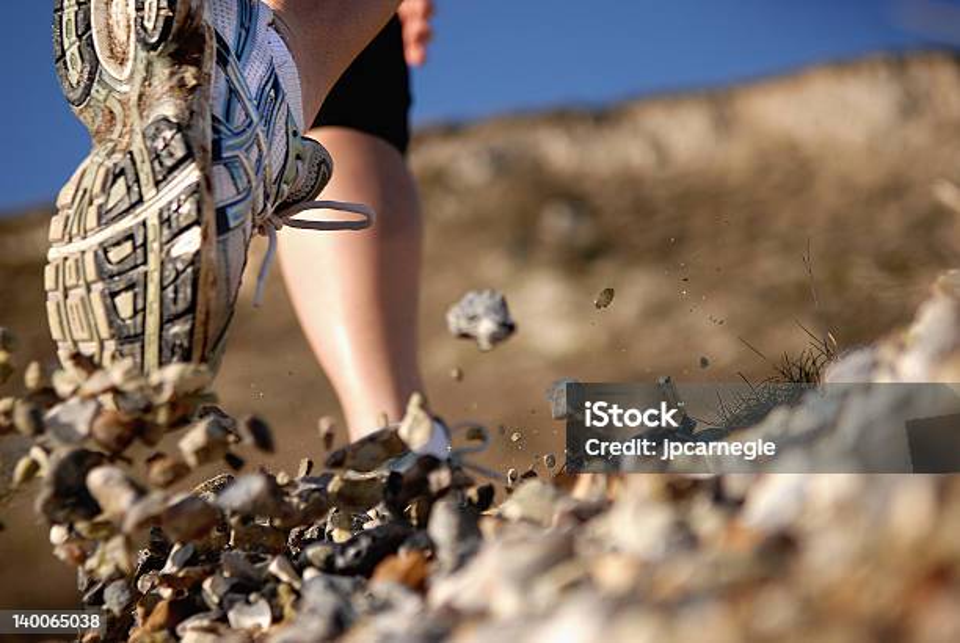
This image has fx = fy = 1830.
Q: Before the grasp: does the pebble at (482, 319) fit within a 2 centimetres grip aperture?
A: no
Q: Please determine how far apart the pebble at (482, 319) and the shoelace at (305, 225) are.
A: Somewhere around 16.9 centimetres.
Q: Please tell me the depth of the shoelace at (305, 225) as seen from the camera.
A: Roughly 140.3 centimetres from the viewpoint.
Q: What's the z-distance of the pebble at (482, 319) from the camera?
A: Looks like 147.4 centimetres.
